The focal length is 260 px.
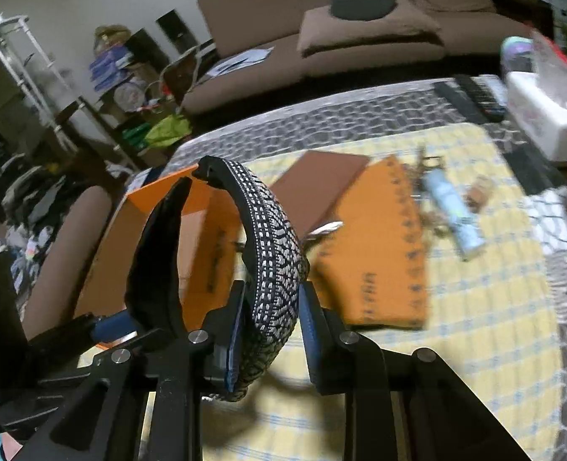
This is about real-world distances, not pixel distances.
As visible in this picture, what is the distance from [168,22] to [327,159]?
5.733ft

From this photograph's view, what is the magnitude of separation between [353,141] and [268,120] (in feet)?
0.81

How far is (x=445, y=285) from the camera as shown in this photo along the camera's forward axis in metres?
0.24

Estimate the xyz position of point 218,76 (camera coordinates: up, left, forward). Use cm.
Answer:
(72.3, 29.9, 103.0)

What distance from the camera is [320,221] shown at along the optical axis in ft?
1.05

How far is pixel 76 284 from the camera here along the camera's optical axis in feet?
2.33

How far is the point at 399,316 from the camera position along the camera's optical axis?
20.8 centimetres

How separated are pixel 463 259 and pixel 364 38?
0.88 metres

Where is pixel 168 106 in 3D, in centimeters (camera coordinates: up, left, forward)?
(67.5, 62.5, 119.7)

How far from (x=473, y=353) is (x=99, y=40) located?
2388 millimetres

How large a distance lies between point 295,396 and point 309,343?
202 millimetres

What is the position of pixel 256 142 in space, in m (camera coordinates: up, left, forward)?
(0.195, 0.059, 0.546)

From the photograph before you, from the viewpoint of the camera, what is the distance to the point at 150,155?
1.53 meters

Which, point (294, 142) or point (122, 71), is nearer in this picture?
point (294, 142)

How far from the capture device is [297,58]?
2.885 ft

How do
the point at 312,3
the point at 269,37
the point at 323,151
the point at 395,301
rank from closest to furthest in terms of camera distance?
the point at 395,301, the point at 323,151, the point at 312,3, the point at 269,37

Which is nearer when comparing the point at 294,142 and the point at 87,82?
the point at 294,142

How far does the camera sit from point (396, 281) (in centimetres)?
22.7

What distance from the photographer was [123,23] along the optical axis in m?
1.18

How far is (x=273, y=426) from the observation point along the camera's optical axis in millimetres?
218

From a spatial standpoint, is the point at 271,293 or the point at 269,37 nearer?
the point at 271,293

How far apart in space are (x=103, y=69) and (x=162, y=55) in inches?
18.31

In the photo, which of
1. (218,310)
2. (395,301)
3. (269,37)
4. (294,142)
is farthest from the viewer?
(269,37)
